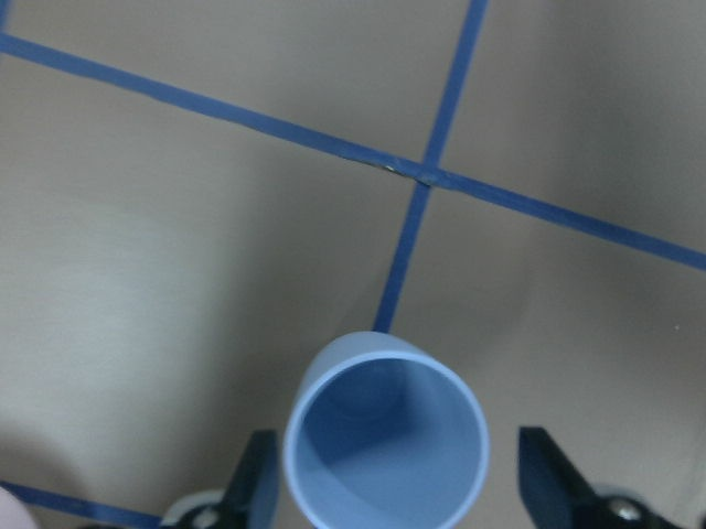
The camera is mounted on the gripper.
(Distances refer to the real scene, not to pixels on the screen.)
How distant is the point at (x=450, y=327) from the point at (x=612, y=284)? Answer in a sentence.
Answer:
The point at (x=612, y=284) and the point at (x=450, y=327) sit about 10.3 centimetres from each other.
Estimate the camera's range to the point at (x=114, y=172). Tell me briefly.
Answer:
The point at (x=114, y=172) is at a depth of 27.8 centimetres.
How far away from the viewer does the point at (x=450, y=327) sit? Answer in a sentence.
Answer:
The point at (x=450, y=327) has a depth from the camera of 30.5 centimetres.
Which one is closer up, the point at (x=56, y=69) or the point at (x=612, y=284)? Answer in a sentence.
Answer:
Measured from the camera, the closer of the point at (x=56, y=69) and the point at (x=612, y=284) is the point at (x=56, y=69).
